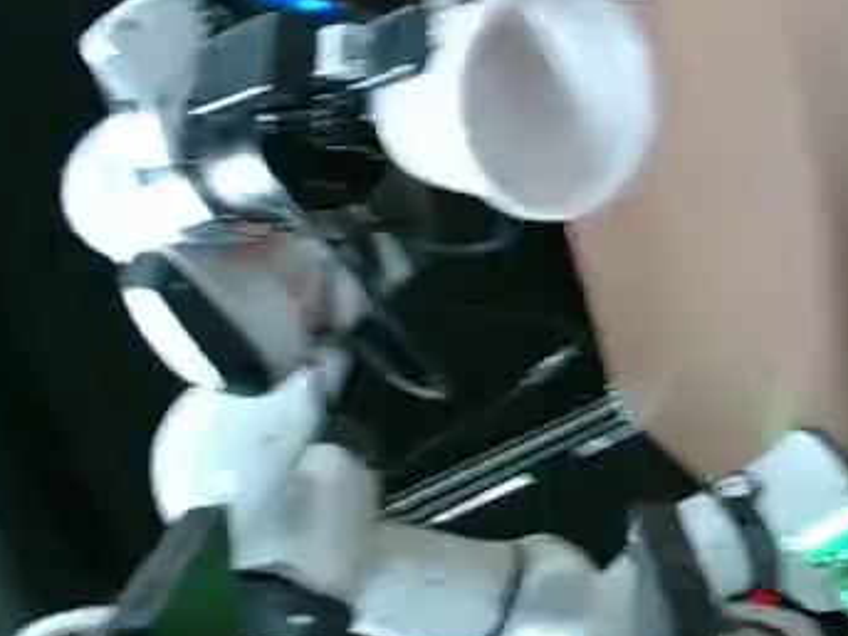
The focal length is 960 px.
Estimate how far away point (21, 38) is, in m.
1.436
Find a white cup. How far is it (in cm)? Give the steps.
Location: (525, 117)
Opposite edges: (434, 44), (654, 128)
Apparent size = √((654 − 434)² + (128 − 44)²) = 235 px
Physical size ≈ 8.9 cm
Distance from the camera = focal length × physical size ÷ apparent size = 960 × 8.9 ÷ 235 = 36.4 cm
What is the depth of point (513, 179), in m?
0.339
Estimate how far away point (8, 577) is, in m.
1.499
